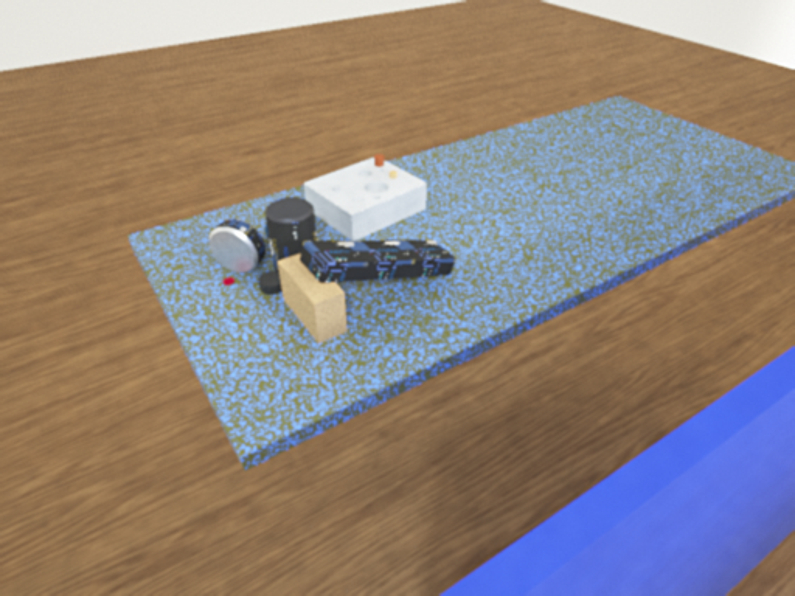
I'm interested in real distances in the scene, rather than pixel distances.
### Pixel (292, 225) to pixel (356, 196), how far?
approx. 19.6 cm

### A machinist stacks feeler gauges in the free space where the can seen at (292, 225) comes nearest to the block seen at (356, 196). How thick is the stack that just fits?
approx. 7.8 cm

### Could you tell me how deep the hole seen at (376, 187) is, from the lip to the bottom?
approx. 1.4 cm

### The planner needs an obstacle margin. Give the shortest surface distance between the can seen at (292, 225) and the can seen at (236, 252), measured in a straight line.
approx. 0.8 cm

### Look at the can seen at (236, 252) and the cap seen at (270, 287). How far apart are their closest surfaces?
approx. 1.8 cm

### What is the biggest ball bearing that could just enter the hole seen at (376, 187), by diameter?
approx. 4.6 cm

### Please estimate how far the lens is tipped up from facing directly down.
approx. 51°

